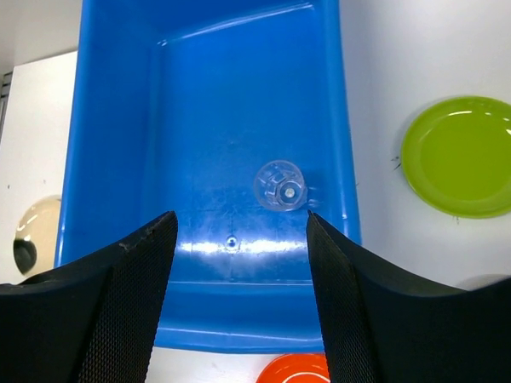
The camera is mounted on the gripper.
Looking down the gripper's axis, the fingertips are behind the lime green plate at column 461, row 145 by 21.4 centimeters.
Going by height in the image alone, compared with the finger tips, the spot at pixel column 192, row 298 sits lower.
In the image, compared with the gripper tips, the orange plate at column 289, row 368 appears lower.
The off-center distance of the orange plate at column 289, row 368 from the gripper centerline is 5.1 centimeters right.
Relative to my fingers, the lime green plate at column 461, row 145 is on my right.
